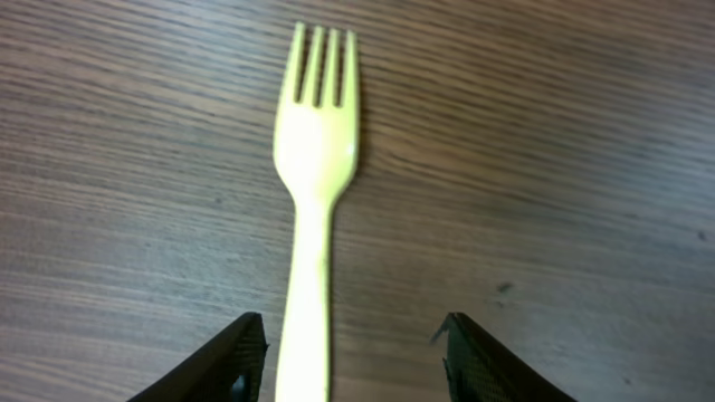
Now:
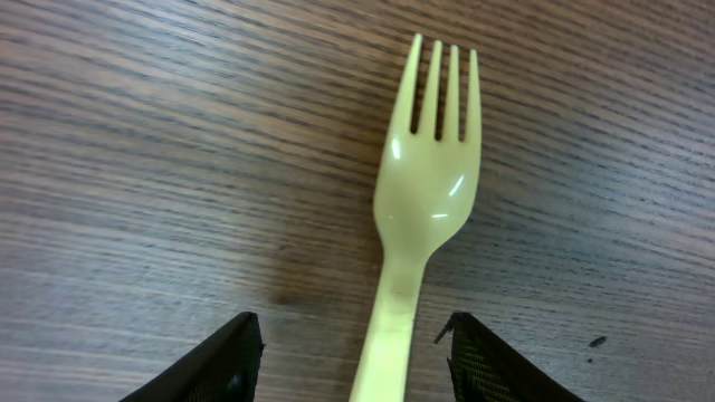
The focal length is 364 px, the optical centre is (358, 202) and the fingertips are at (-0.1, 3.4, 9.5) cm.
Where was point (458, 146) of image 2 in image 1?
[335, 111]
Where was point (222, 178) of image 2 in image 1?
[169, 145]
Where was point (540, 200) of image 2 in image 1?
[430, 158]
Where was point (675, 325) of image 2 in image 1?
[578, 273]
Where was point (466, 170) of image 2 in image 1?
[345, 131]
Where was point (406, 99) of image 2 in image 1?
[291, 75]
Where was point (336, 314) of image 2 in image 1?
[268, 255]
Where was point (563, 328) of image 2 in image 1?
[470, 274]
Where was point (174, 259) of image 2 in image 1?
[142, 210]
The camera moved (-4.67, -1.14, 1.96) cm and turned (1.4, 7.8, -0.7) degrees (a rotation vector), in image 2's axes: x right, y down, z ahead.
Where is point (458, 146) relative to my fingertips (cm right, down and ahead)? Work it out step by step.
Same point in image 1: (335, 111)
Lens distortion: small
Corrected for the turn = (335, 111) rotated by (-1.4, -7.8, 0.7) degrees = (286, 118)
Shift in x = 286 − 458 = -172 px
Pixels from centre = 286 − 358 = -72 px
Depth = (focal length × move right − pixels from centre × move ahead) / shift = (364 × (-4.67) − (-72) × 1.96) / (-172) = (-1699.88 − (-141.12)) / (-172) = -1558.76 / (-172) = 9.1 cm
Right of the camera = (x − centre x) × depth / focal length = (458 − 358) × 9.1 / 364 = 2.5 cm
Down from the camera = (y − centre y) × depth / focal length = (146 − 202) × 9.1 / 364 = -1.4 cm
From the fingertips = (right, down, depth) − fingertips = (2.5, -1.4, 9.1) − (-0.1, 3.4, 9.5) = (2.6, -4.8, -0.4) cm
If I closed now, would that point be between the fingertips? no
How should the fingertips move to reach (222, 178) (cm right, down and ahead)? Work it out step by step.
Same point in image 1: (169, 145)
Lens distortion: small
Corrected for the turn = (169, 145) rotated by (-1.4, -7.8, 0.7) degrees = (102, 147)
Shift in x = 102 − 222 = -120 px
Pixels from centre = 102 − 358 = -256 px
Depth = (focal length × move right − pixels from centre × move ahead) / shift = (364 × (-4.67) − (-256) × 1.96) / (-120) = (-1699.88 − (-501.76)) / (-120) = -1198.12 / (-120) = 10.0 cm
Right of the camera = (x − centre x) × depth / focal length = (222 − 358) × 10.0 / 364 = -3.7 cm
Down from the camera = (y − centre y) × depth / focal length = (178 − 202) × 10.0 / 364 = -0.7 cm
From the fingertips = (right, down, depth) − fingertips = (-3.7, -0.7, 10.0) − (-0.1, 3.4, 9.5) = (-3.6, -4.1, 0.5) cm
If I closed now, would that point be between the fingertips? no
